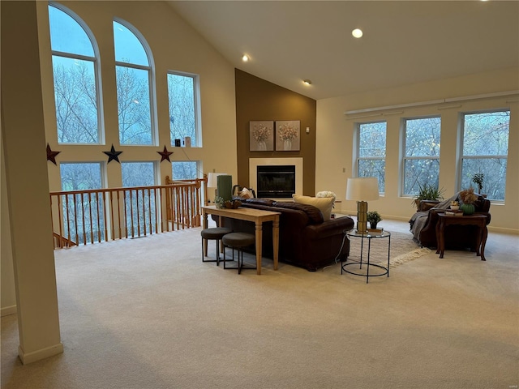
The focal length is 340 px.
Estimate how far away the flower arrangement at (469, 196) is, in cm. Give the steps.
Edge pixels: (458, 195), (477, 195)
True span: about 26.7 cm
Apparent span = 477 - 458 = 19 px
Depth = focal length * true span / apparent span = 340 * 26.7 / 19 = 477.8 cm
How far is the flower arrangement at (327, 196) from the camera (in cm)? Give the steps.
Edge pixels: (316, 194), (334, 207)
True span: about 34.3 cm
Apparent span = sqrt((334 - 316)^2 + (207 - 194)^2) = 22 px
Depth = focal length * true span / apparent span = 340 * 34.3 / 22 = 530.1 cm
